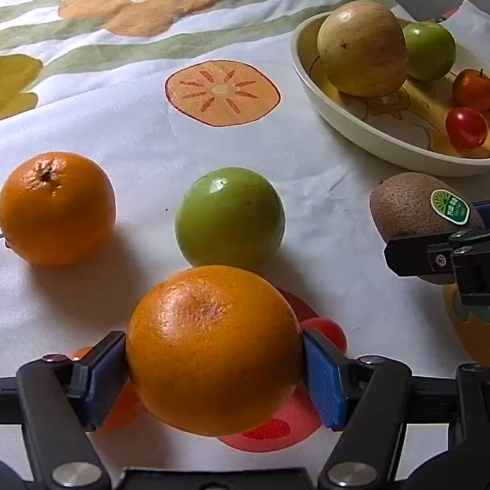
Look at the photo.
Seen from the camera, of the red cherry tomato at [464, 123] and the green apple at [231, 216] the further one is the red cherry tomato.
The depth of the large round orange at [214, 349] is 0.124 m.
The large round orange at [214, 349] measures 0.050 m across.
